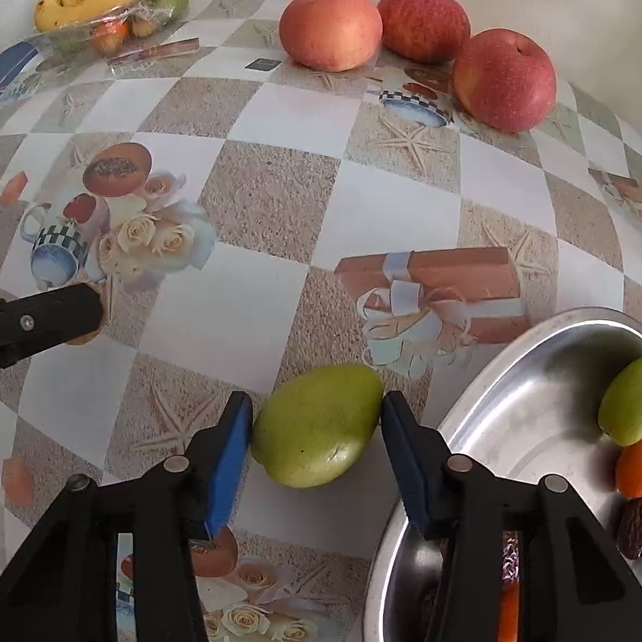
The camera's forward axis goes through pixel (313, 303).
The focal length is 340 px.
- Please provide the camera-relative position of the green mango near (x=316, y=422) as an (x, y, z) triple in cm, using the convention x right, y down, z forward.
= (0.1, 3.6, 10.7)
